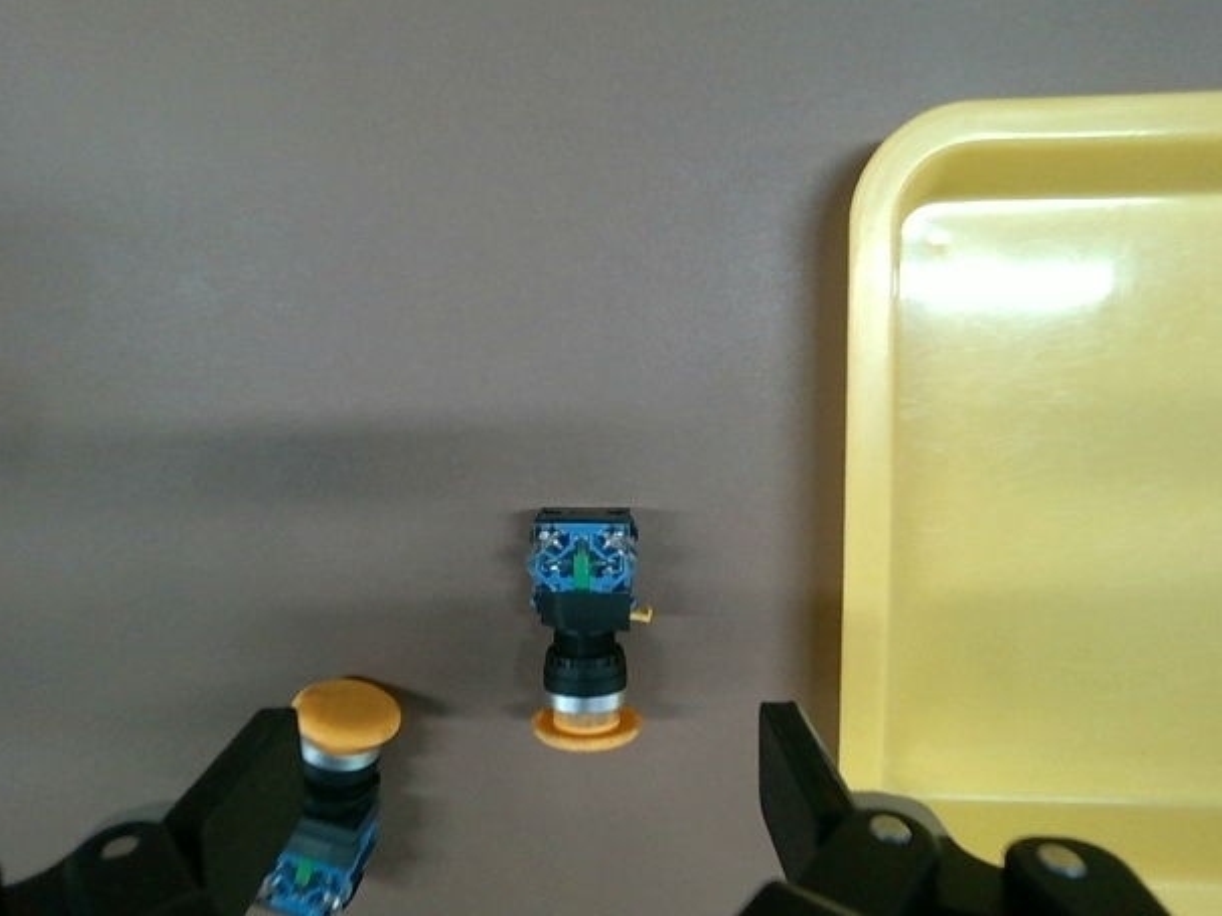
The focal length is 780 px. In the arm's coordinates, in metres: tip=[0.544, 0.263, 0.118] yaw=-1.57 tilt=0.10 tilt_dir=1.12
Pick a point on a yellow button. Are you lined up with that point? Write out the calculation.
Yellow button: at (588, 625)
Going straight down, the gripper lands at: (572, 595)
Gap right in the picture ≈ 0.006 m
Gap up in the picture ≈ -0.011 m
Picture right, in the arm's axes = (cos(yaw), sin(yaw)) = (cos(-1.57), sin(-1.57)) = (0.001, -1.000)
Picture up, in the arm's axes = (-sin(yaw), cos(yaw)) = (1.000, 0.001)
Move = gap right · picture right + gap up · picture up = 0.006 · (0.001, -1.000) + (-0.011) · (1.000, 0.001) = (-0.011, -0.006) m
New position = tip + move = (0.544, 0.263) + (-0.011, -0.006) = (0.533, 0.257) m
Length of the move = √((-0.011)² + (-0.006)²) = 0.013 m
Lined up (within 0.02 m)? 0.013 < 0.02, so yes
